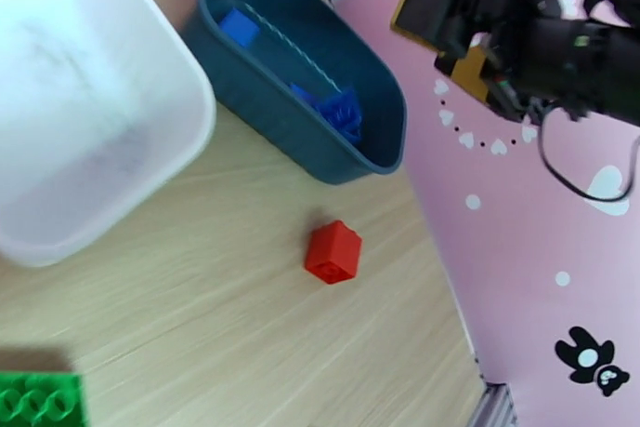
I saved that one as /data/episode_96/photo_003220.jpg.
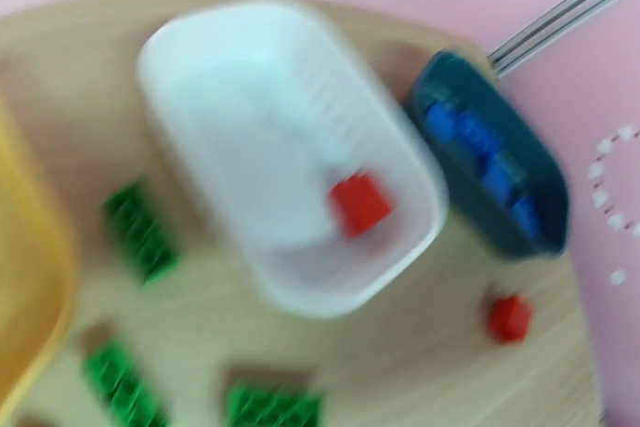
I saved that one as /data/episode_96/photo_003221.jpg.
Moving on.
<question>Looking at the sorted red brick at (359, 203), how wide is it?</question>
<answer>Something like 40 mm.</answer>
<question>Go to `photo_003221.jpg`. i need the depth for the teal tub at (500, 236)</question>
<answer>Looks like 379 mm.</answer>
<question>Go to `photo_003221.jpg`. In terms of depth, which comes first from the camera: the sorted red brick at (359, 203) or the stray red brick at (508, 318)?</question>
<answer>The sorted red brick is in front.</answer>
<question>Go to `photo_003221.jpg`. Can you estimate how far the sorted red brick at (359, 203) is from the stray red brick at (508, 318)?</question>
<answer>Roughly 188 mm in a straight line.</answer>
